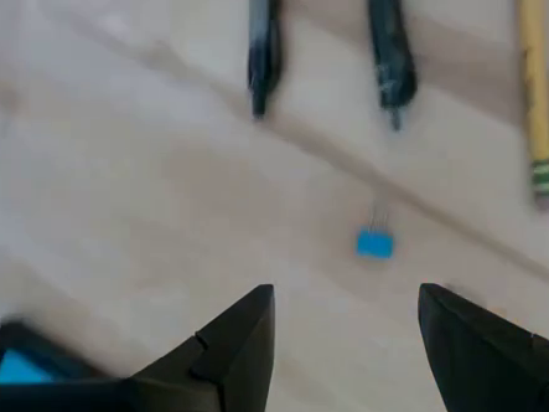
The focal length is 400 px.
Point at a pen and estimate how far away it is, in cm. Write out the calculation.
Location: (263, 50)
Opposite edges: (248, 59), (281, 59)
Span in pixels = 281 - 248 = 33 px
Physical span ≈ 1.5 cm
Depth = focal length * physical span / span in pixels = 400 * 1.5 / 33 = 18.2 cm
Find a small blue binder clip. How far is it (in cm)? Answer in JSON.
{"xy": [374, 243], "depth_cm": 17.3}
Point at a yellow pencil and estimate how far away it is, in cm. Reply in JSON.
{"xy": [537, 101], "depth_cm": 14.7}
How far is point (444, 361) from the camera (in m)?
0.090
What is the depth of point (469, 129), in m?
0.160
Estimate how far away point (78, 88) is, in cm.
21.0
